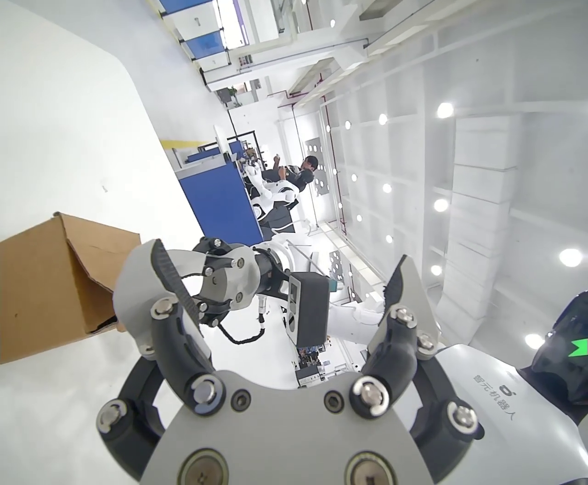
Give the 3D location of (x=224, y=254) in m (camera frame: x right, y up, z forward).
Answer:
(-0.065, -0.007, 0.233)

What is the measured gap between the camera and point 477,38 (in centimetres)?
321.9

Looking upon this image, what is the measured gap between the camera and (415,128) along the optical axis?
470.1cm

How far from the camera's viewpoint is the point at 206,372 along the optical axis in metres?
0.062

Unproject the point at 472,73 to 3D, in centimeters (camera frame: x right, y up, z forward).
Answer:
(330.5, 311.8, 355.5)

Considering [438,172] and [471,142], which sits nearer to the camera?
[471,142]

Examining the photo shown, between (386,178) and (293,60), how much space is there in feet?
12.131

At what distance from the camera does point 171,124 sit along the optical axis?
2.662 metres

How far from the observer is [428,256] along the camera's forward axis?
568.6cm

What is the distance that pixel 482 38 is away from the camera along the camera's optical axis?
10.323ft

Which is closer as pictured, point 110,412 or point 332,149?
point 110,412

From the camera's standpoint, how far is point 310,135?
732.1 centimetres

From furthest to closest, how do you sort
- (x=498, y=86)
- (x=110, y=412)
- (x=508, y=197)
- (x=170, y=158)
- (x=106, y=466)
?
(x=508, y=197)
(x=498, y=86)
(x=170, y=158)
(x=106, y=466)
(x=110, y=412)

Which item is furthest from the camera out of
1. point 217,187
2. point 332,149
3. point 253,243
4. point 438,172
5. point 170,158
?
point 332,149

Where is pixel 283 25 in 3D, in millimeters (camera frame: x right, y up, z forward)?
(-65, 5367, 4965)

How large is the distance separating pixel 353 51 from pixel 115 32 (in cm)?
503.1

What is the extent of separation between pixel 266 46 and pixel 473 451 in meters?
6.712

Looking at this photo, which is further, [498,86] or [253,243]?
[498,86]

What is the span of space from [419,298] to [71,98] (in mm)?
447

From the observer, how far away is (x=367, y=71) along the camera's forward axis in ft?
17.965

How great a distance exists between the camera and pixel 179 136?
9.328ft

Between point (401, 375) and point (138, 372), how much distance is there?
89 millimetres

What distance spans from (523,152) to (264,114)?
6412 mm
